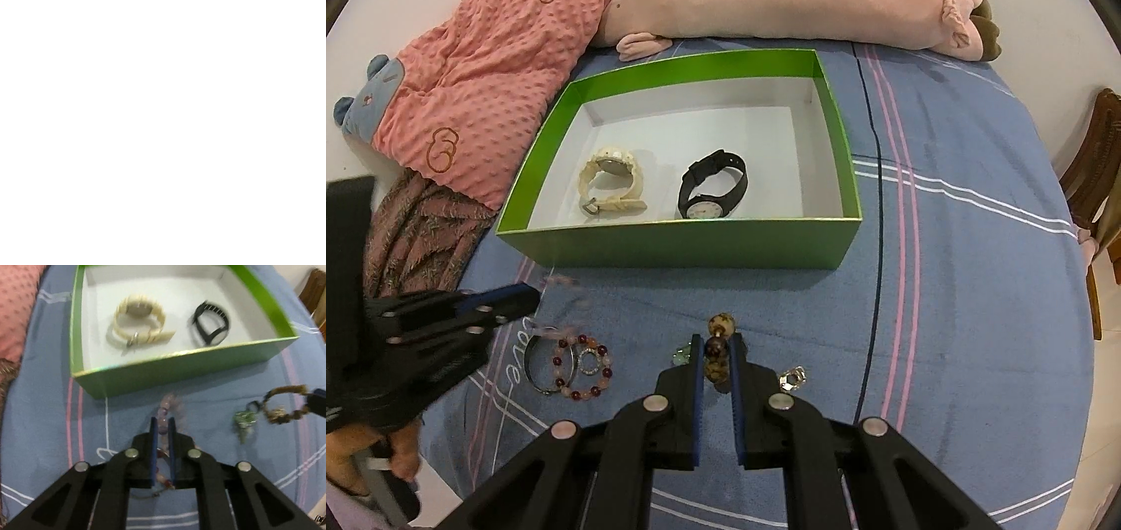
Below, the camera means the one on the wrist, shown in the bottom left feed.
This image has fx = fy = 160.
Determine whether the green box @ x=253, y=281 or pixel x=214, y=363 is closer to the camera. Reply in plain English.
Should be pixel x=214, y=363.

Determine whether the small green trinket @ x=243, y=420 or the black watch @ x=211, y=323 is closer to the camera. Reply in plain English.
Should be the small green trinket.

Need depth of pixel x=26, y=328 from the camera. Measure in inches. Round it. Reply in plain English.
I'd estimate 6 inches.

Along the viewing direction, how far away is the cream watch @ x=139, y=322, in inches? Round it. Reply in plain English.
Somewhere near 8 inches.

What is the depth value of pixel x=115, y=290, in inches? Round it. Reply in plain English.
I'd say 8 inches.

